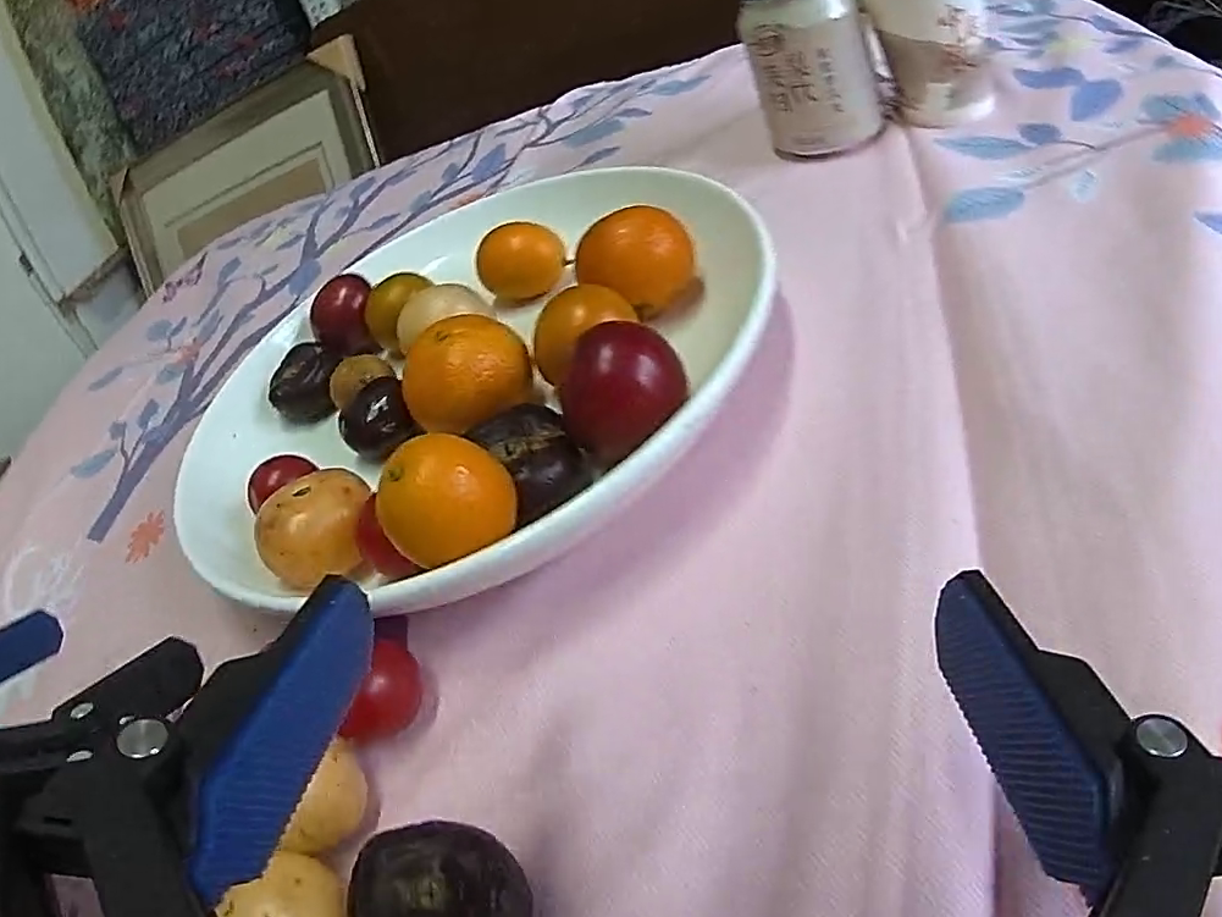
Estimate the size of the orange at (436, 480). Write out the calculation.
Actual span ≈ 3.3 cm
Endpoints: (417, 437), (470, 554)
Span in pixels = √((470 - 417)² + (554 - 437)²) = 128 px
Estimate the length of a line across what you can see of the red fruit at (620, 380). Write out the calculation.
Actual span ≈ 3.9 cm
Endpoints: (568, 433), (663, 338)
Span in pixels = √((663 - 568)² + (433 - 338)²) = 134 px
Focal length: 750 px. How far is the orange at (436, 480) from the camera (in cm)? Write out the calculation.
Distance from the camera = focal length · actual span / span in pixels = 750 · 3.3 / 128 = 19.3 cm
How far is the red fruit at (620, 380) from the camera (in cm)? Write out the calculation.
Distance from the camera = focal length · actual span / span in pixels = 750 · 3.9 / 134 = 21.8 cm
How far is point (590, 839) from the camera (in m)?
0.150
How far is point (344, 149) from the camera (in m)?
1.147
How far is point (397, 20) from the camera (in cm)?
107.8
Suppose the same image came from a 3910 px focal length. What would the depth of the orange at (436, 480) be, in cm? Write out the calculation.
Distance from the camera = focal length · actual span / span in pixels = 3910 · 3.3 / 128 = 100.8 cm
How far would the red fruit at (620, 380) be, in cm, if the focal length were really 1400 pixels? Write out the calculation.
Distance from the camera = focal length · actual span / span in pixels = 1400 · 3.9 / 134 = 40.7 cm
